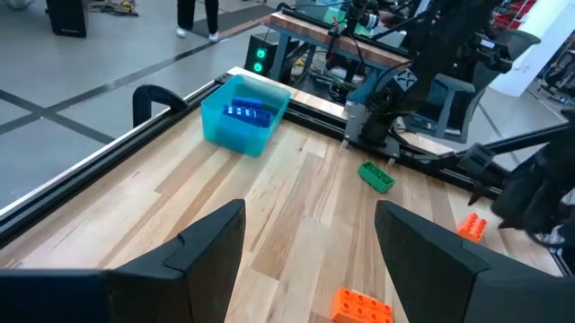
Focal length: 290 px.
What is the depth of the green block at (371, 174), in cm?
52.4
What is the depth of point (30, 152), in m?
1.513
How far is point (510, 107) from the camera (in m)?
4.261
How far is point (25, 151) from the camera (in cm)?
151.5
